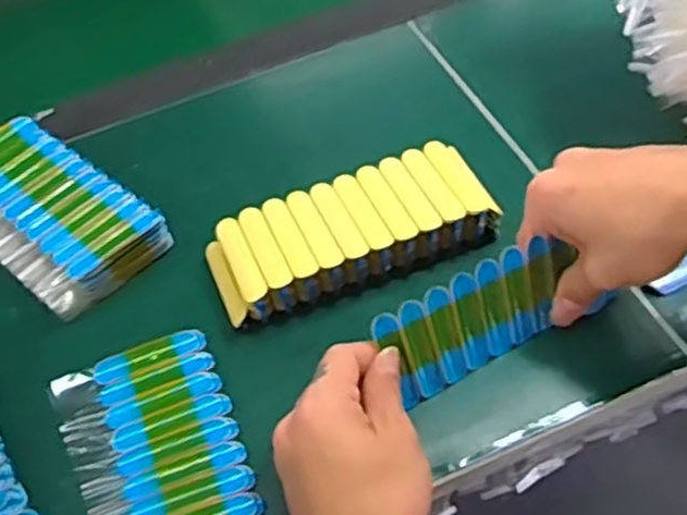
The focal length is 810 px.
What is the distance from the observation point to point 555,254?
1.449ft

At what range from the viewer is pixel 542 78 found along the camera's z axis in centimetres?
59.9

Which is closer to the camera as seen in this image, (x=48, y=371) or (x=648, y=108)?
(x=48, y=371)

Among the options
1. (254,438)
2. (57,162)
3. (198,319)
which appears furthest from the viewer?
(57,162)

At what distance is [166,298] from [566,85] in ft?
1.058

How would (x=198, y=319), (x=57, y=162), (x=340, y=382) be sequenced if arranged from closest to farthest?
(x=340, y=382) < (x=198, y=319) < (x=57, y=162)

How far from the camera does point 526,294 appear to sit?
443 millimetres

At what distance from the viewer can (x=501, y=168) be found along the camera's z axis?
548 mm

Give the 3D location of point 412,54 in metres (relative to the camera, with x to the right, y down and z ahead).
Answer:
(0.052, -0.153, 0.625)

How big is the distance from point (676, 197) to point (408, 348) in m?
0.145

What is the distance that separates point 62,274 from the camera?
48.5 centimetres

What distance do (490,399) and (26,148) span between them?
35.5 cm

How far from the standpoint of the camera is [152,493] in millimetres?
414

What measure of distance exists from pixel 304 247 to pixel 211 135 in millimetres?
158

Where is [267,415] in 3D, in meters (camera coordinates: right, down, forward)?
(-0.043, 0.088, 0.446)

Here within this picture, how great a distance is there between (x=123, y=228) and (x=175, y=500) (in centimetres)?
17.6

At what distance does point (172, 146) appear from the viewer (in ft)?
1.910

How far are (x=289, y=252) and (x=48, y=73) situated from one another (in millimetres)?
1198

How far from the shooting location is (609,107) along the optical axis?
1.881 feet

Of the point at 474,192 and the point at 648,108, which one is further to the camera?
the point at 648,108

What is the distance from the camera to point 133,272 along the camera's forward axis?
1.649 ft

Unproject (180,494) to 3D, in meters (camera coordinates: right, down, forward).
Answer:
(-0.085, 0.124, 0.413)
